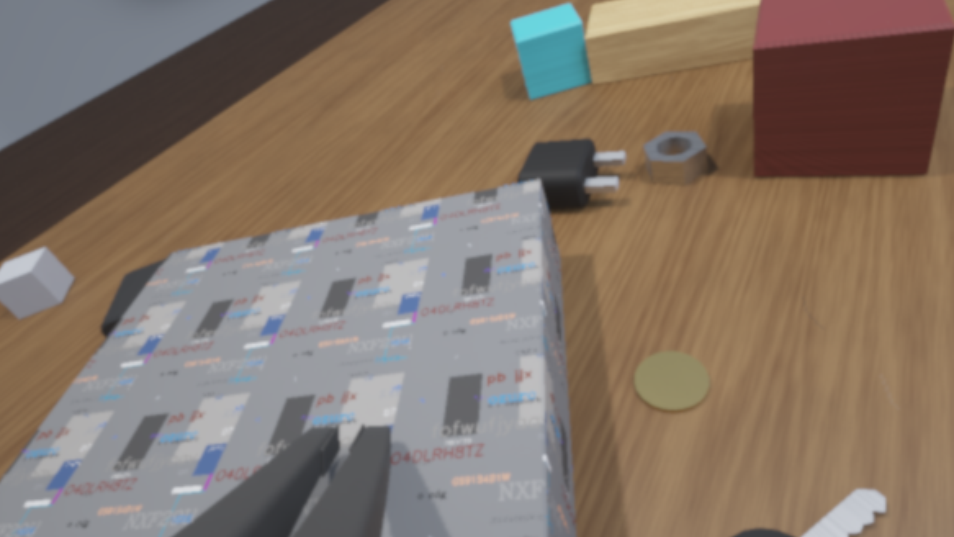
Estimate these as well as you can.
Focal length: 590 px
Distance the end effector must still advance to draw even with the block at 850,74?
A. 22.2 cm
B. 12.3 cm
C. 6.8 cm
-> C.
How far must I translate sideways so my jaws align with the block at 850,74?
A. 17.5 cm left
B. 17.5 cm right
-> B.
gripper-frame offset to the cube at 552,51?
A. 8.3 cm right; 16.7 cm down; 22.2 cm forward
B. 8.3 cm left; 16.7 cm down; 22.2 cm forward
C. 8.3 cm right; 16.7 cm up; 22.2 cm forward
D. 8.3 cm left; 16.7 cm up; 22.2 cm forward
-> C.
